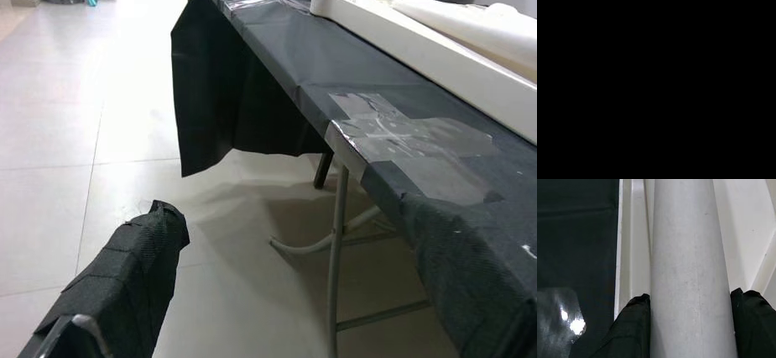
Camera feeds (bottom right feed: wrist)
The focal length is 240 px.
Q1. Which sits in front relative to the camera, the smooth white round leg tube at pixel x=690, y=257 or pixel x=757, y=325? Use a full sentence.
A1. In this photo, of the smooth white round leg tube at pixel x=690, y=257 and pixel x=757, y=325, the one closer to the camera is pixel x=757, y=325.

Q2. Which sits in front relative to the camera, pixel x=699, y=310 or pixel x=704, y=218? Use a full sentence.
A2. In this photo, of pixel x=699, y=310 and pixel x=704, y=218, the one closer to the camera is pixel x=699, y=310.

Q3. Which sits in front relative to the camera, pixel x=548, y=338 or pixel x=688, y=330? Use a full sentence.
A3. In this photo, of pixel x=548, y=338 and pixel x=688, y=330, the one closer to the camera is pixel x=688, y=330.

